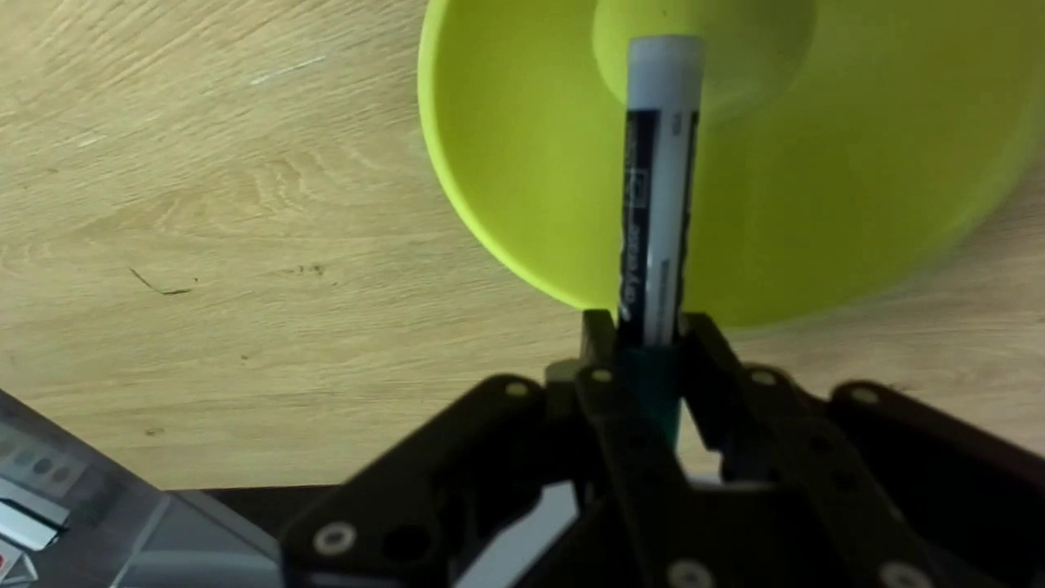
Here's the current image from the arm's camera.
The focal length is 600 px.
What's the biggest dimension of the marker at (665,58)?
2.9 inches.
What's the minimum gripper opening that fits around the marker at (665,58)?
0.6 inches.
How far does the marker at (665,58) lie from the point of view of this shot?
5.3 inches.
